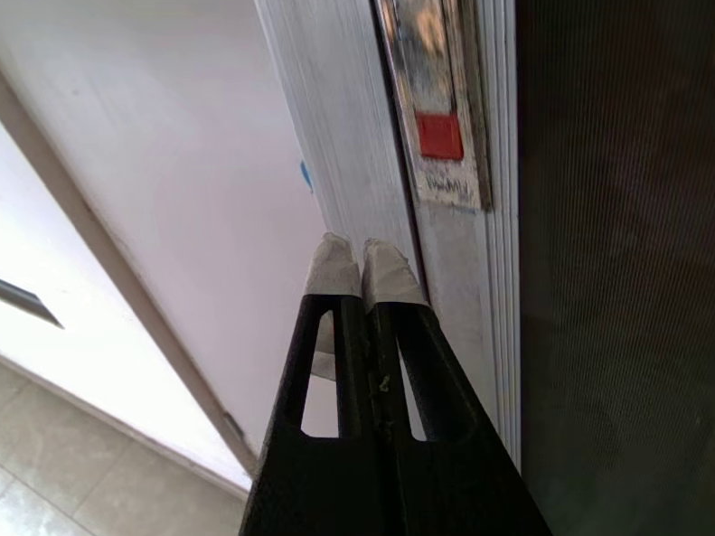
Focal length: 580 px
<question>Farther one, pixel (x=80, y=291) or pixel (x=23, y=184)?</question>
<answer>Pixel (x=80, y=291).</answer>
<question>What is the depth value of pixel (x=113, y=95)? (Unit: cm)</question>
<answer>60.6 cm.</answer>
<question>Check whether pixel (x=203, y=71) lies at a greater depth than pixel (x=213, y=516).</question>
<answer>No.</answer>
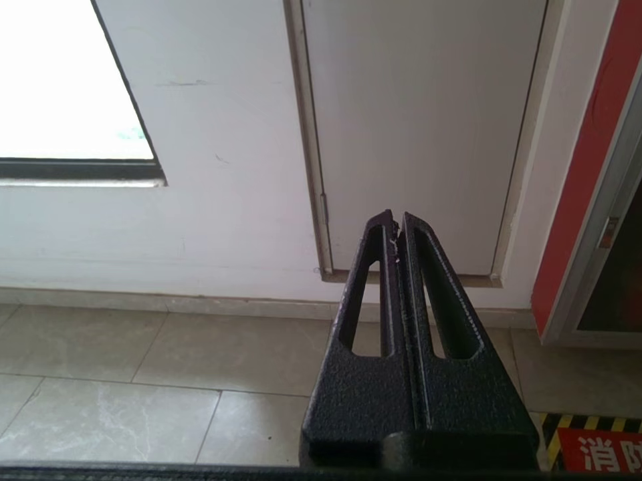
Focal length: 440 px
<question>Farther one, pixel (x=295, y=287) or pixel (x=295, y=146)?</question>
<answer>Pixel (x=295, y=287).</answer>
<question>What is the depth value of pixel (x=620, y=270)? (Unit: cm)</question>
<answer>96.4 cm.</answer>
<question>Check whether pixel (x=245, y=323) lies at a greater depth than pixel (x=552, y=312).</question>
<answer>Yes.</answer>
